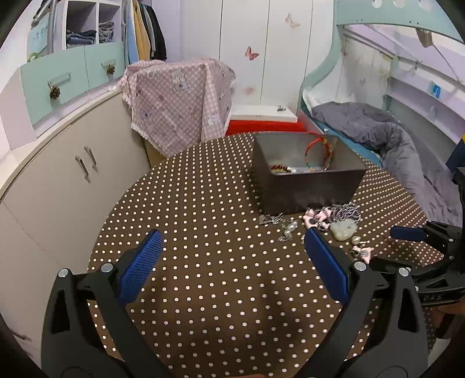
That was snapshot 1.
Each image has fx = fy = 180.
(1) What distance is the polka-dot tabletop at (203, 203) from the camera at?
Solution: 231 millimeters.
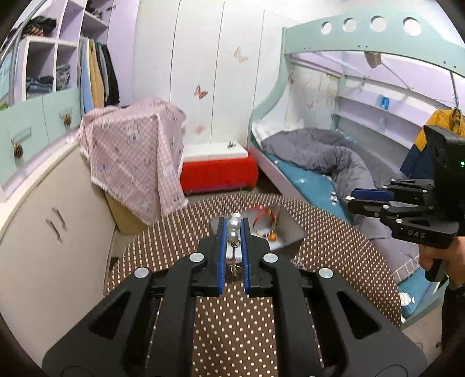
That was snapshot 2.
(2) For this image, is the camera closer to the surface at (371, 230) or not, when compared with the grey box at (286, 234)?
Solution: No.
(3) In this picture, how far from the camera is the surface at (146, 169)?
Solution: 893 millimeters.
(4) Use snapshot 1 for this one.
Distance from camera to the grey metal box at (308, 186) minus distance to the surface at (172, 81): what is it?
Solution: -588 millimeters.
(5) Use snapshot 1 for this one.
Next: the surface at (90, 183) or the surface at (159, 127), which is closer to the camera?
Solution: The surface at (90, 183).
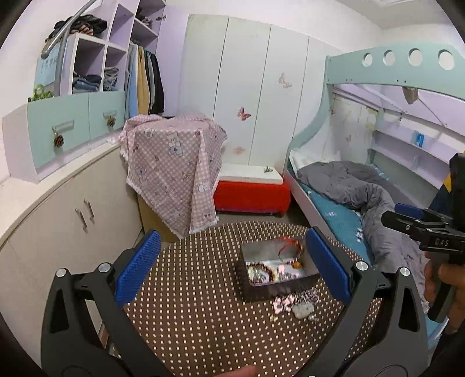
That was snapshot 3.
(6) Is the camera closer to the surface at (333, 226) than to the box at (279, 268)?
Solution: No.
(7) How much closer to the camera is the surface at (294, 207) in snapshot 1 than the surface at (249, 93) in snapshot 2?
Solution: 1356 millimeters.
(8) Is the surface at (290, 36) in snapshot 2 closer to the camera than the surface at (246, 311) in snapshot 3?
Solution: No.
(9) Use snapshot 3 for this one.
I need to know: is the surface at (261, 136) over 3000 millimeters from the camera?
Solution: No.
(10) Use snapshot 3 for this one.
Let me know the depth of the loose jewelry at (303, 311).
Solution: 235 millimeters.
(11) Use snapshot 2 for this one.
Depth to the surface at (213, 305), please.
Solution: 222 millimeters.
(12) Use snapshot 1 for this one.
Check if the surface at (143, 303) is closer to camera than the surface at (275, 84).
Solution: Yes.
